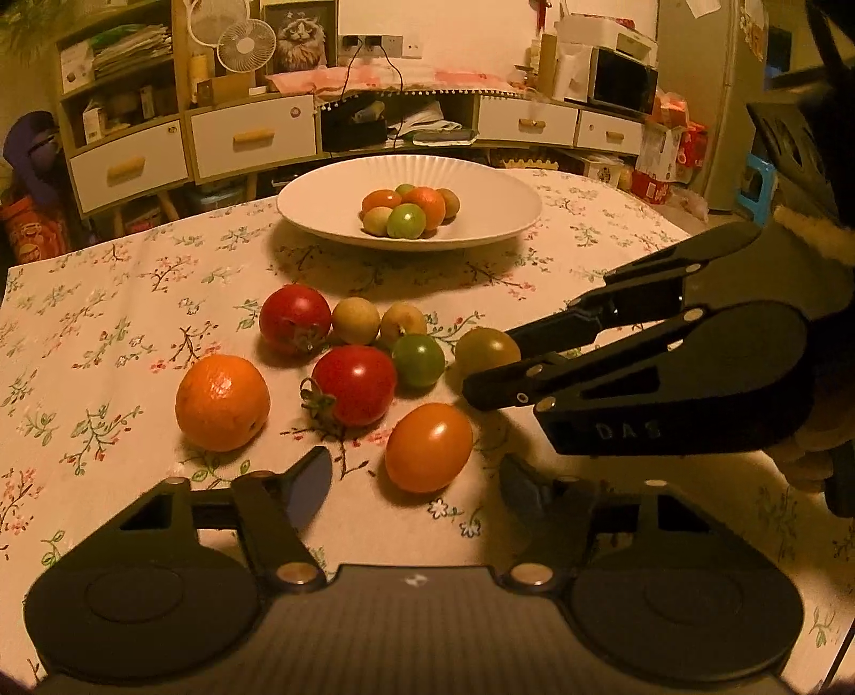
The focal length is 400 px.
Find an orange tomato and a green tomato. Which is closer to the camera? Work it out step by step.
Orange tomato: at (429, 447), depth ≈ 14.4 cm
Green tomato: at (418, 360), depth ≈ 18.4 cm
Depths: 14.4 < 18.4
Answer: orange tomato
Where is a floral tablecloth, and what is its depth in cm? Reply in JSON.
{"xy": [107, 321], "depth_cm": 22.6}
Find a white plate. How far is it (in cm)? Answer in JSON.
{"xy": [321, 203], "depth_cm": 30.8}
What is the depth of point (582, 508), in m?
0.08
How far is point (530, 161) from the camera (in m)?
1.38
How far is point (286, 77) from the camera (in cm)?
92.0
